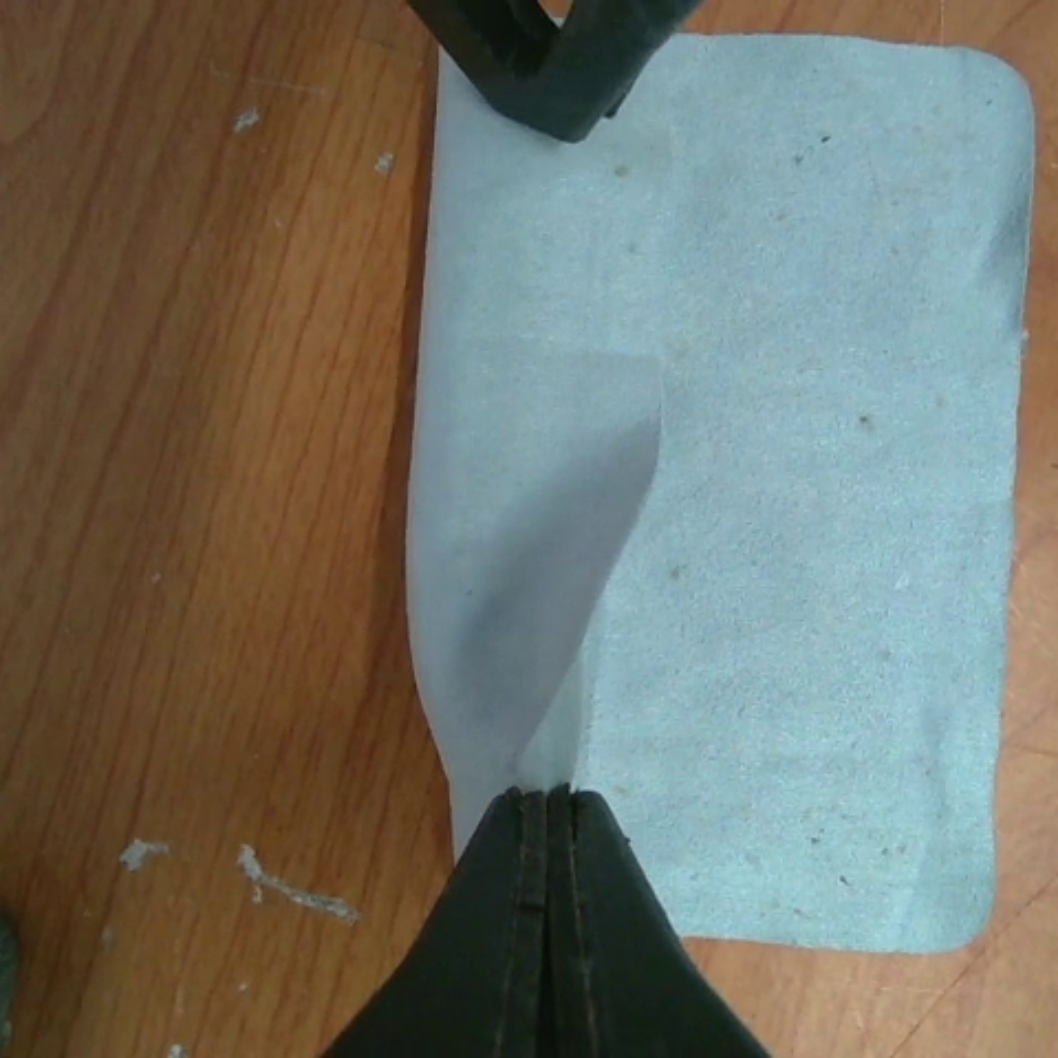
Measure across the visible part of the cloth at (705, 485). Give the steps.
True size: about 9.3 cm
Endpoints: (412, 468), (1012, 503)
Size in pixels = sqrt((1012 - 412)^2 + (503 - 468)^2) = 601 px
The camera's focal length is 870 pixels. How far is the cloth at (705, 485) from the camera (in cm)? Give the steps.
Distance = focal length * true size / size in pixels = 870 * 9.3 / 601 = 13.5 cm
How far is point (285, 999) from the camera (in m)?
0.132
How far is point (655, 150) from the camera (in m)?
0.133
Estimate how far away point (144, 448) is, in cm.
13.4
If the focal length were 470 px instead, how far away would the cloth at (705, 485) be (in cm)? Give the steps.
Distance = focal length * true size / size in pixels = 470 * 9.3 / 601 = 7.3 cm
